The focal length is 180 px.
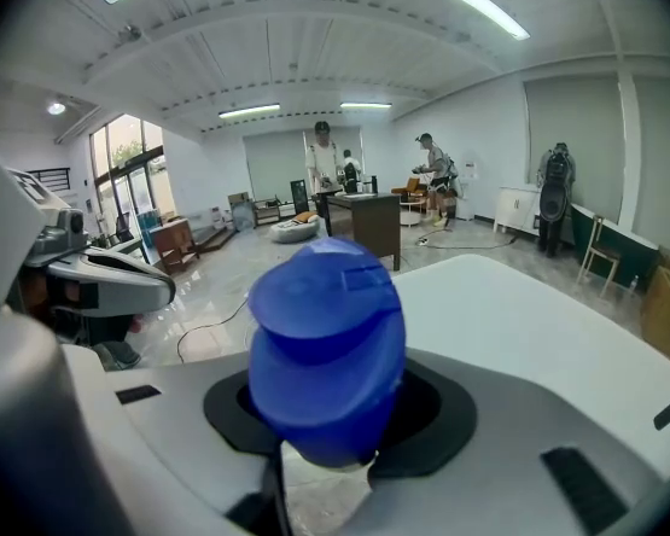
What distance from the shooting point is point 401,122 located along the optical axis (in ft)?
13.35

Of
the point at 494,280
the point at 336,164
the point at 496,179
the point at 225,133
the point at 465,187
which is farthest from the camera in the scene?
the point at 225,133

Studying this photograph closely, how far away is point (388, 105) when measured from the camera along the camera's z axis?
301.7cm

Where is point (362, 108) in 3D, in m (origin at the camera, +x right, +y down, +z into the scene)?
(0.721, -4.423, 3.902)

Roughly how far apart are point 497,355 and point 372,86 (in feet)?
15.02

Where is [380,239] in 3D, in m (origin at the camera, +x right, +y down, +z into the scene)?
(0.411, -0.252, 1.573)

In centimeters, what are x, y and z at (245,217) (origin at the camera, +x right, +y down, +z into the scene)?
(-241.4, -131.0, 451.2)

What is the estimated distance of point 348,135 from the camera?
454.4cm

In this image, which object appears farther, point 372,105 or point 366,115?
point 366,115

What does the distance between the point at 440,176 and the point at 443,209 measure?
645 millimetres

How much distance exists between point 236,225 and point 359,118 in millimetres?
4708

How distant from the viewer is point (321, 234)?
3.22 metres

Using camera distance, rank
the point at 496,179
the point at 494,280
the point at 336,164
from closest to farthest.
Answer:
1. the point at 494,280
2. the point at 336,164
3. the point at 496,179

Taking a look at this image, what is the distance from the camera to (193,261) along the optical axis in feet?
9.63

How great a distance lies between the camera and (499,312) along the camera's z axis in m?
0.57

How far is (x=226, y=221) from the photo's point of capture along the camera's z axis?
14.965 ft

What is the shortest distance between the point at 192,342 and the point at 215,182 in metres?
4.86

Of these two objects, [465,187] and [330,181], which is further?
[465,187]

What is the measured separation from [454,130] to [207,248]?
18.846ft

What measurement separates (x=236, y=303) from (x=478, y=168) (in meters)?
4.46

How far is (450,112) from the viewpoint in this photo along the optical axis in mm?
2594

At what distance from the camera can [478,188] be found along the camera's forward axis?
2.77 metres

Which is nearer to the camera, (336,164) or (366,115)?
(336,164)
